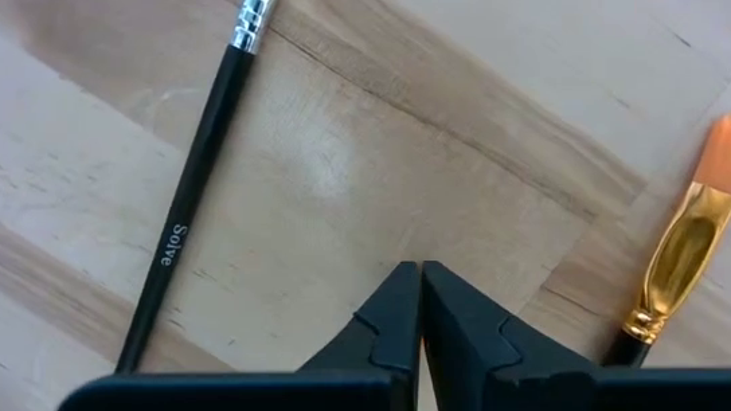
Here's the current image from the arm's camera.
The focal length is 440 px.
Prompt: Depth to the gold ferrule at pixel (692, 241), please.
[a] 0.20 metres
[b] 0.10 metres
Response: b

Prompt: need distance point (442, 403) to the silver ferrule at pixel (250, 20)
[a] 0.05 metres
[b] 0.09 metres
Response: b

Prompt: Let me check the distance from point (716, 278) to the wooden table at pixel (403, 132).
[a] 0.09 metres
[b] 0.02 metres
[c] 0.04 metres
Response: a

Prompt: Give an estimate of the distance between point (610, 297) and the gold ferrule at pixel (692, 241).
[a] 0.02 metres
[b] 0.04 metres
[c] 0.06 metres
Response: a

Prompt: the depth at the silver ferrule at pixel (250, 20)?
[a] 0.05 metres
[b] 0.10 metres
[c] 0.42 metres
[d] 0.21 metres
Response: b

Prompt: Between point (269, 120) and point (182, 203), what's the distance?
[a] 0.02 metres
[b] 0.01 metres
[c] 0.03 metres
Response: c

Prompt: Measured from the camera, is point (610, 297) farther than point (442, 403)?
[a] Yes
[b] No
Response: a

